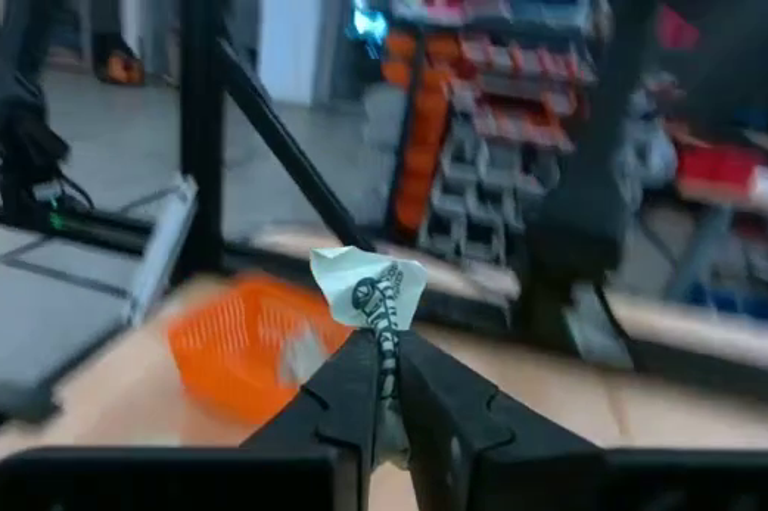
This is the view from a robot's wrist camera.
How far would my fingertips travel in a straight line to get to the basket at (230,337)? Write numbers in words.
Thirty centimetres.
